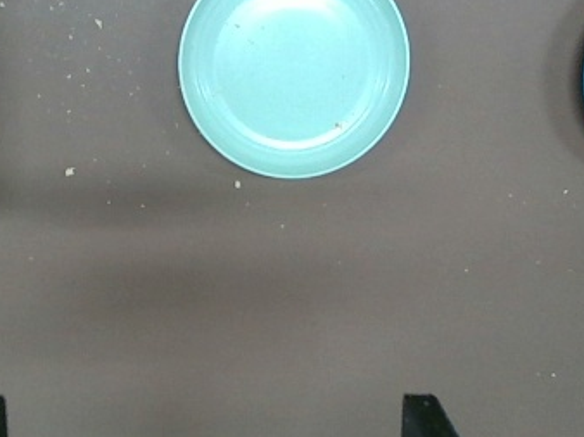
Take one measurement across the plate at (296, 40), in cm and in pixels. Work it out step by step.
Physical size ~ 19.8 cm
Opposite edges: (178, 62), (408, 62)
Size in pixels = 408 - 178 = 230 px
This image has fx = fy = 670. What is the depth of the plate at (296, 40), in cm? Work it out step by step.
Distance = focal length * physical size / size in pixels = 670 * 19.8 / 230 = 57.7 cm
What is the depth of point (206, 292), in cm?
63.2
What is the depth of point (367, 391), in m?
0.663
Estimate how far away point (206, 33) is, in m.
0.577
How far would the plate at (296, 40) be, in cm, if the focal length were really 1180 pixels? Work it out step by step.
Distance = focal length * physical size / size in pixels = 1180 * 19.8 / 230 = 101.6 cm
